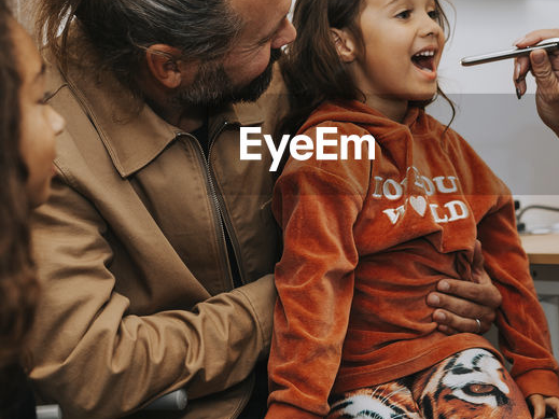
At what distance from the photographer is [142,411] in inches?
52.3

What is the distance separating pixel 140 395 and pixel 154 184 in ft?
0.90

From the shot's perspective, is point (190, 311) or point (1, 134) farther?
point (190, 311)

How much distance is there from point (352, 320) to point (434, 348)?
0.39 feet

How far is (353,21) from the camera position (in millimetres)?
1628

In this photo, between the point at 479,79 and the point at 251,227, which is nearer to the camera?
the point at 251,227

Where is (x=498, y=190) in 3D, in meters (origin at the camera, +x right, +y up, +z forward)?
(0.33, 0.03, 1.63)

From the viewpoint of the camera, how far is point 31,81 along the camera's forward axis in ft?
3.24

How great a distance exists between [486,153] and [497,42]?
251mm

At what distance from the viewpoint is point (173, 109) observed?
1468mm

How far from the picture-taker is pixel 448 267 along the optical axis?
5.00ft

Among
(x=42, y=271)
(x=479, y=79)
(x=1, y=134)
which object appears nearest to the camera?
(x=1, y=134)

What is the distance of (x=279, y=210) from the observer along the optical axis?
1.48 metres

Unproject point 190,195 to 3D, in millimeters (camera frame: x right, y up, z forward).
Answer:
(-112, 19, 1411)

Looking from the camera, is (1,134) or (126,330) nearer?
(1,134)

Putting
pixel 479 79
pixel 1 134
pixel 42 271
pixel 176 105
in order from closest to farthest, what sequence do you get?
pixel 1 134
pixel 42 271
pixel 176 105
pixel 479 79

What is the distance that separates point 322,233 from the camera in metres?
1.39

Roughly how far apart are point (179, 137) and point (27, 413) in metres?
0.46

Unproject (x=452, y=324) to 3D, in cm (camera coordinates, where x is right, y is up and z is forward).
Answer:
(24, -16, 149)

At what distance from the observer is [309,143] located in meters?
1.51

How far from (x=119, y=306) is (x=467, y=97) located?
3.81 feet

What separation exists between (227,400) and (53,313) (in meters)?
0.26

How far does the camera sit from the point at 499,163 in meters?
2.29
